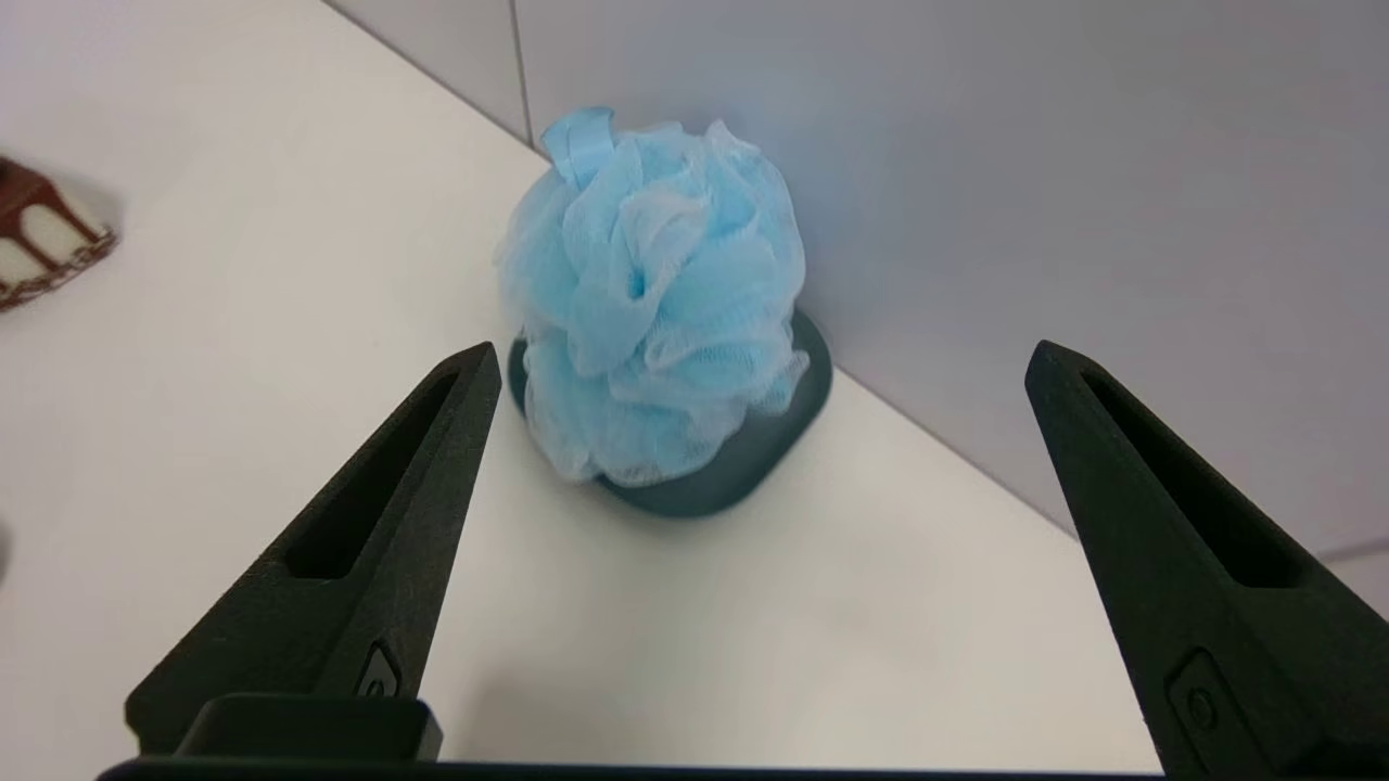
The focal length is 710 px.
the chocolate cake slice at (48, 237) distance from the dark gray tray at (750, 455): 34.2 cm
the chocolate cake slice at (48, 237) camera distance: 32.4 cm
